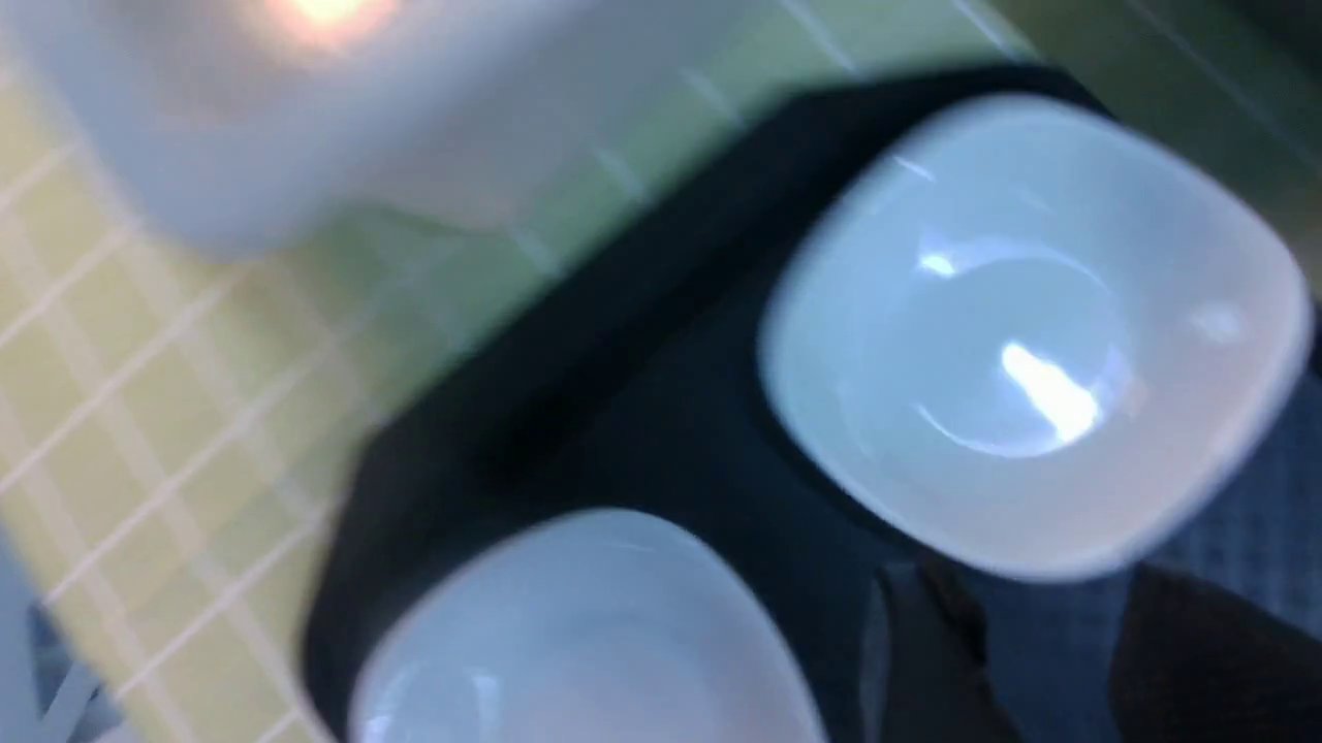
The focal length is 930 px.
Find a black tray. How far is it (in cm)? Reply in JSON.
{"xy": [603, 414], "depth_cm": 28.7}
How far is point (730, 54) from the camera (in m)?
0.29
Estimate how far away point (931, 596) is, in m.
0.11
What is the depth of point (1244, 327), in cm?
24.6
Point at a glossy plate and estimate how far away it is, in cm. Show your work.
Location: (1039, 321)
Opposite edges: (845, 195), (1221, 482)
Apparent span = √((1221 − 845)² + (482 − 195)²) = 473 px
Real span ≈ 12.5 cm
Depth = focal length × real span ÷ apparent span = 930 × 12.5 ÷ 473 = 24.6 cm
